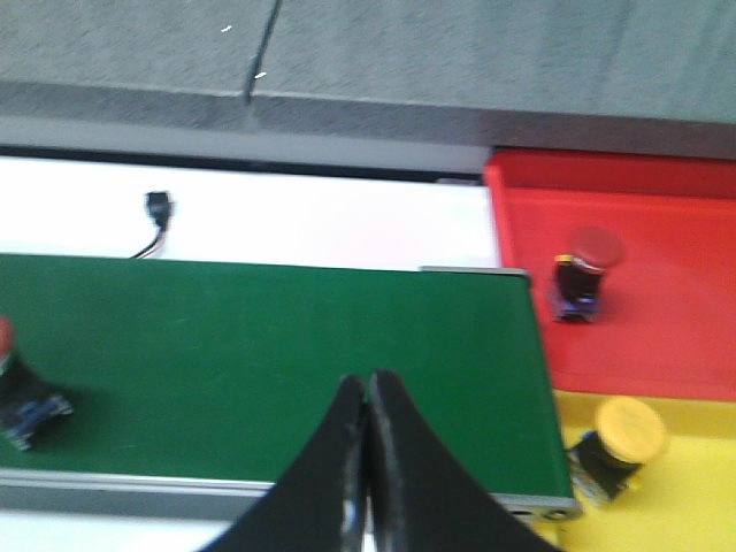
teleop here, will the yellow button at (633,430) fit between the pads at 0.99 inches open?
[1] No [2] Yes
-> [1]
